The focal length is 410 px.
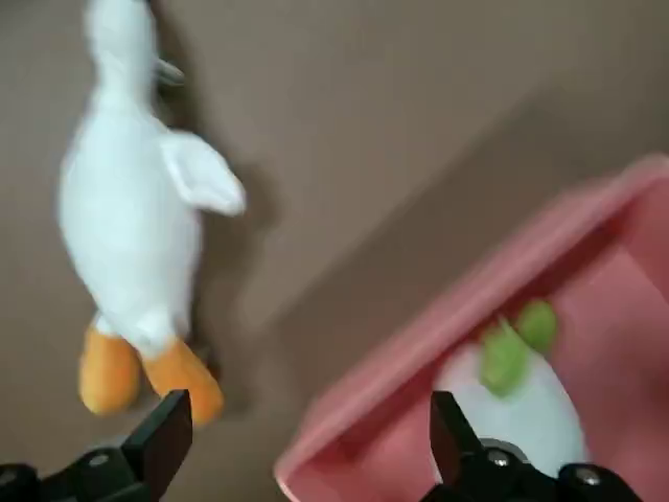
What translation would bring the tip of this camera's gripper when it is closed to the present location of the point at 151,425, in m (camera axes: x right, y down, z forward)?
(-0.044, -0.006, -0.042)

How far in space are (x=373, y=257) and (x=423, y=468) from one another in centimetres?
19.7

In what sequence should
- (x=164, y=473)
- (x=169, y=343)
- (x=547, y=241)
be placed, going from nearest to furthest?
(x=164, y=473)
(x=547, y=241)
(x=169, y=343)

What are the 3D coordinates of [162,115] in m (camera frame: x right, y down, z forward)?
(-0.154, -0.122, 0.358)

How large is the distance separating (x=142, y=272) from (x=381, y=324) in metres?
0.200

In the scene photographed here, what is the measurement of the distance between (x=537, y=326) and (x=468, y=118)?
0.593 feet

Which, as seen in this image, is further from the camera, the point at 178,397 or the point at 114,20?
the point at 114,20

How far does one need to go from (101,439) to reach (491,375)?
36.1 cm

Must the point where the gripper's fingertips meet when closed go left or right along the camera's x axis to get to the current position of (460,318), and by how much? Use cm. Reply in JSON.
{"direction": "right", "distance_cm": 8.8}

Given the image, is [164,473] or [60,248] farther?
[60,248]

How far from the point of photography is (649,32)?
0.334 m

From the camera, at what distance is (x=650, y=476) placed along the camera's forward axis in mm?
341

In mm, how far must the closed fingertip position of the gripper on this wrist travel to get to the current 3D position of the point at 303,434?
152

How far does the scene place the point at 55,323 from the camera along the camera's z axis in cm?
37.5

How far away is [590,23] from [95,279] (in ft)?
1.463

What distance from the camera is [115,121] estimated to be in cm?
29.3

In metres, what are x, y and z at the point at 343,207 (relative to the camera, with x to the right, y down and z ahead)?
(0.007, -0.040, 0.356)

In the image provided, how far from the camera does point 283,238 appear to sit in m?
0.361

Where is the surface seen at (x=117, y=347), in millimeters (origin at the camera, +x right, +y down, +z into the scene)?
(-176, 77, 324)

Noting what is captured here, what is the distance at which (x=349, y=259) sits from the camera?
0.358 m

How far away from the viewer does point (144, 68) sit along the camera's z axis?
1.039 ft

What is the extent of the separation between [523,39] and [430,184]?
5.67 inches

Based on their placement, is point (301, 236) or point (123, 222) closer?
point (123, 222)

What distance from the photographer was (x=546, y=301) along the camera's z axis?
350 mm

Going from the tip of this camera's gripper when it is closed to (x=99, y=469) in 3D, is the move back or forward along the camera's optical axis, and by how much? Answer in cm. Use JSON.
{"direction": "back", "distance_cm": 6.3}

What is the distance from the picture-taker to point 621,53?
1.104 ft

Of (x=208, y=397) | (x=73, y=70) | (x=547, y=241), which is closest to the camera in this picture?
(x=547, y=241)
